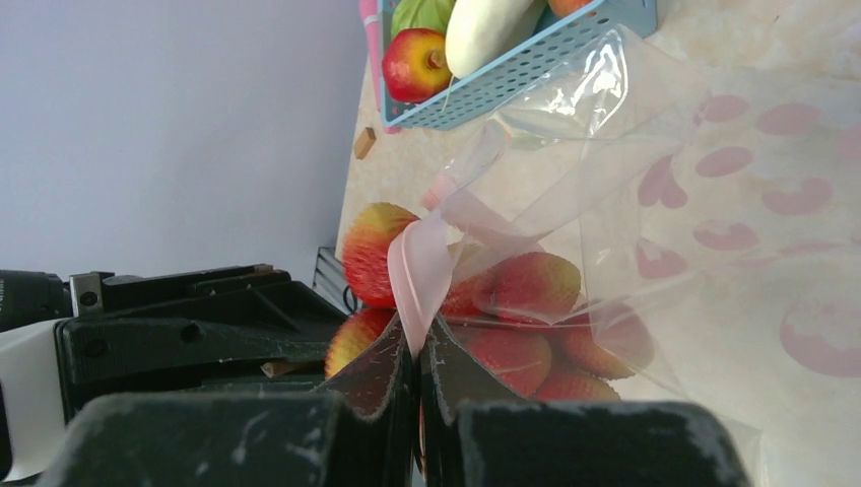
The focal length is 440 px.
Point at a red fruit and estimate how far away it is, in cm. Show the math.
Position in the image: (512, 352)
Edge pixels: (488, 330), (544, 378)
Apparent size = sqrt((544 - 488)^2 + (378 - 330)^2) = 74 px
Real size: about 2.6 cm
Distance from the camera = focal length * real size / apparent size = 440 * 2.6 / 74 = 15.5 cm
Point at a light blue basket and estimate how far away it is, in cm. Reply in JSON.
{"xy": [488, 86], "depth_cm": 41.2}
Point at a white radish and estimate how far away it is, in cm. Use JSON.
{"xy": [482, 22], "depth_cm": 35.1}
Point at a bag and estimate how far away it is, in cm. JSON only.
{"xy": [653, 172], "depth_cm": 33.1}
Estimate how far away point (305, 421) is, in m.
0.032
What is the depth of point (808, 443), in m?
0.258
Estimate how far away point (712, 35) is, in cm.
30.8
